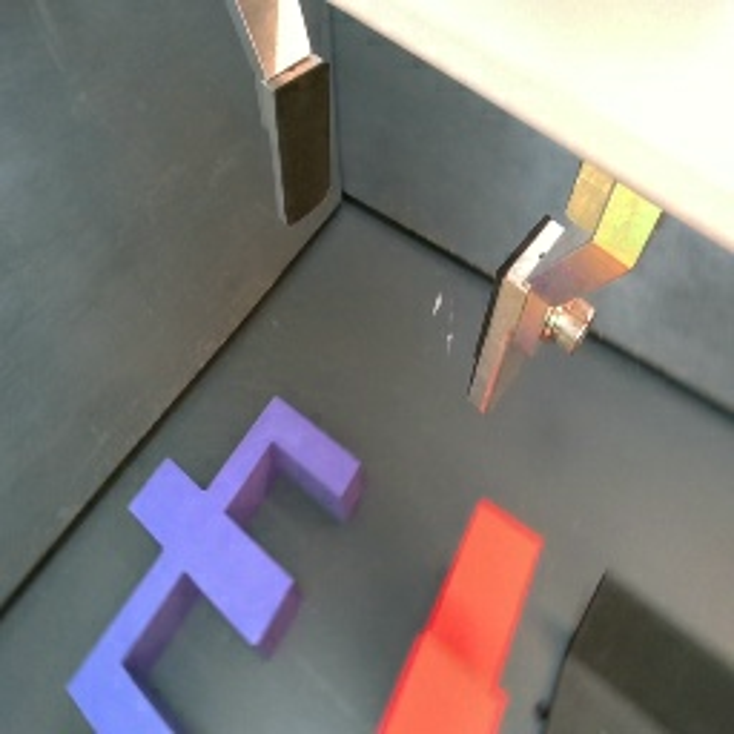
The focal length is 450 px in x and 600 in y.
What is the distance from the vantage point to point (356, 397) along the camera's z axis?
0.326 m

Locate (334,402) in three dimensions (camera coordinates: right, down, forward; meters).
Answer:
(-0.018, 0.018, 0.324)

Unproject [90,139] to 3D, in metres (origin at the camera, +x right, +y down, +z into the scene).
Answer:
(-0.178, -0.115, 0.295)

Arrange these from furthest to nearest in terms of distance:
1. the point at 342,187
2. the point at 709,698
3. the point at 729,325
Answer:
the point at 342,187
the point at 729,325
the point at 709,698

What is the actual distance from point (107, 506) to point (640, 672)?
0.317m

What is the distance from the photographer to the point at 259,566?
0.791 ft

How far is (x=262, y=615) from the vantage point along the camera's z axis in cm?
22.9

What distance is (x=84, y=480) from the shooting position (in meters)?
0.283

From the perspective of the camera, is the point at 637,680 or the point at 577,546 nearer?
the point at 637,680

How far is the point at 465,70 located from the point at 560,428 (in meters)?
0.273

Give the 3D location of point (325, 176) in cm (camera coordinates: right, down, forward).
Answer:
(-1.3, -5.9, 18.1)

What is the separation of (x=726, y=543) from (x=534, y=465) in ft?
0.372

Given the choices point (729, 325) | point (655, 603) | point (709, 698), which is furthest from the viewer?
point (729, 325)

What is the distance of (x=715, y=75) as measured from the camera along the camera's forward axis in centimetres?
5.4

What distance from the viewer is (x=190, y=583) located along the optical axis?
0.251 meters

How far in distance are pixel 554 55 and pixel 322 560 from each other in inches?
9.64

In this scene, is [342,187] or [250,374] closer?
[250,374]

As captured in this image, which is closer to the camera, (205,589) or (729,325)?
(205,589)

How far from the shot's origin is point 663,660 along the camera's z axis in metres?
0.216

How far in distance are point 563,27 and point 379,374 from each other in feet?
0.898

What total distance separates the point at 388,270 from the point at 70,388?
0.243 metres

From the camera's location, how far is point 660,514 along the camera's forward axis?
278 mm

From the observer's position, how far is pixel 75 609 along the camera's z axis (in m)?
0.262
